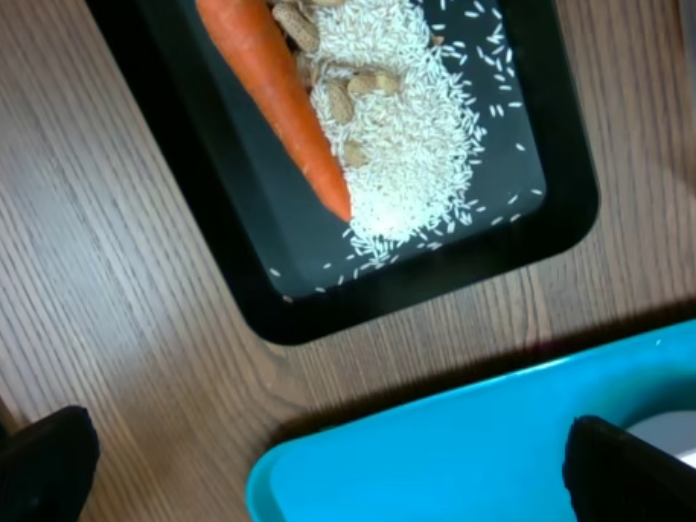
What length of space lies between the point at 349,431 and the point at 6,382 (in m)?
0.230

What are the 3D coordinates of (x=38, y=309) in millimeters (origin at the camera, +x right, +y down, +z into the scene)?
(-194, 31, 303)

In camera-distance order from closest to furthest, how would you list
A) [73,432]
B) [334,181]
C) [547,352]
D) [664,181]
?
[73,432]
[334,181]
[664,181]
[547,352]

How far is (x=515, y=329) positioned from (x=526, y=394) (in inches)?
1.80

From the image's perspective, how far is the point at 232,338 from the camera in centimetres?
30.9

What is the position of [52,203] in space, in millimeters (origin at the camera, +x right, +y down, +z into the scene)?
(-172, -34, 281)

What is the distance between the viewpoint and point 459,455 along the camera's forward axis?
1.093ft

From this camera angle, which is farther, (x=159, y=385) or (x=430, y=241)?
(x=159, y=385)

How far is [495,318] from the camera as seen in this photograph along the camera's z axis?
1.001ft

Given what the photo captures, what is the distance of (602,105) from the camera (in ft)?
0.870

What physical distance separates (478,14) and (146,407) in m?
0.308

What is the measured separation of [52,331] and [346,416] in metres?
0.197

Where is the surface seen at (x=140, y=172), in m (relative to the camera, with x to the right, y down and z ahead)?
(-0.117, -0.050, 0.276)

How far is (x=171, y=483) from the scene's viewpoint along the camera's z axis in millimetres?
346

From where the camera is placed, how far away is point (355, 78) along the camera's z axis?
241mm

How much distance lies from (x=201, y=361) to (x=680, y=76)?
1.037 ft

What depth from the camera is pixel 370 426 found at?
32.6 cm

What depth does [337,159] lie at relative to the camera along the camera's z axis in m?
0.256

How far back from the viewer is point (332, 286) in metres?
0.294

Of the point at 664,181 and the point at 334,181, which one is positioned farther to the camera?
the point at 664,181

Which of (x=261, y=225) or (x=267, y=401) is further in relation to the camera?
(x=267, y=401)

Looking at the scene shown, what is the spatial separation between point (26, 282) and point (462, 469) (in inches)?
12.06

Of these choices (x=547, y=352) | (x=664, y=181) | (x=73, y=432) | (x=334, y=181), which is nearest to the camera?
(x=73, y=432)
